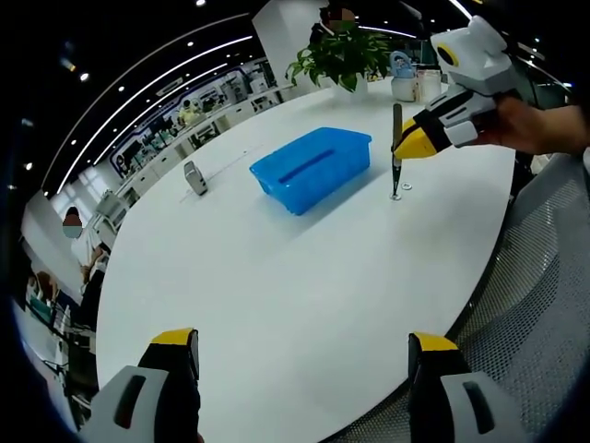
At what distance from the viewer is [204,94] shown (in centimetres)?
357.6

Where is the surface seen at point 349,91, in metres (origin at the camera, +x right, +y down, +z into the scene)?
(0.159, -0.530, 0.551)

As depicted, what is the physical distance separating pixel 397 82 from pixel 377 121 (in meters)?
0.299

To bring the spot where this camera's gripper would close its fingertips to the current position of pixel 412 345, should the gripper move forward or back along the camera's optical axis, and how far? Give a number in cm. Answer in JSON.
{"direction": "back", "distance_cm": 2.8}

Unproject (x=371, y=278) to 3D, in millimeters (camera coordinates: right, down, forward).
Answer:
(64, 39, 180)

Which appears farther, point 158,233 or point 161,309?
point 158,233

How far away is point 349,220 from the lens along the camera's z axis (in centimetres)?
23.5

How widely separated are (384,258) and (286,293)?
108 millimetres

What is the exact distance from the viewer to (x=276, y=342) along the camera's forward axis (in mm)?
166

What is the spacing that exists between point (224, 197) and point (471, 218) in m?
0.426

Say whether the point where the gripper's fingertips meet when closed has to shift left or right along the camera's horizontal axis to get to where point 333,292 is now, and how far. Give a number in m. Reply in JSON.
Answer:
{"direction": "right", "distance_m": 0.023}

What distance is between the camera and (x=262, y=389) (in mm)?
137

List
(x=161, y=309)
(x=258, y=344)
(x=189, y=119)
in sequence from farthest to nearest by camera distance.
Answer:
(x=189, y=119) > (x=161, y=309) > (x=258, y=344)

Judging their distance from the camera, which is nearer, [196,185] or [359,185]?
[359,185]

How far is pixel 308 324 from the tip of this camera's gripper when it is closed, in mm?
59

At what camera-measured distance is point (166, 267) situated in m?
0.291

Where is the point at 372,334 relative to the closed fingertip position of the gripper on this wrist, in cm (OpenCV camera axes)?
(5.4, 2.5, 3.1)

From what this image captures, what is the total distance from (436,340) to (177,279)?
333 millimetres

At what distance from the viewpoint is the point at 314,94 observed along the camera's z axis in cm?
87.9

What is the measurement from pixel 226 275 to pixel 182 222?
0.224 metres

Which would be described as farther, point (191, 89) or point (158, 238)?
point (191, 89)

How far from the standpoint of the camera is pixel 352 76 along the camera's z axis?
0.461m

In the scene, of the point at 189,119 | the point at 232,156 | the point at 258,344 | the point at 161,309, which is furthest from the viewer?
the point at 189,119

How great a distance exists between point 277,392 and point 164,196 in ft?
2.266

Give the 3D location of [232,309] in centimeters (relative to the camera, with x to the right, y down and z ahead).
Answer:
(-8.4, 8.2, 20.2)

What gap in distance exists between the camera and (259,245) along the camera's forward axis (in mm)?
251

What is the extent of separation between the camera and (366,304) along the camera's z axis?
16.6 cm
